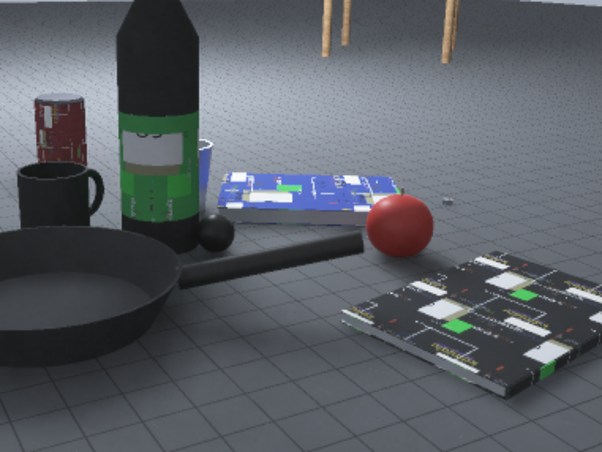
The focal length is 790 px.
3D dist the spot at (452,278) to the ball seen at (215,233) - 0.25 meters
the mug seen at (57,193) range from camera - 0.84 meters
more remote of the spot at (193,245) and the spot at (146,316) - the spot at (193,245)
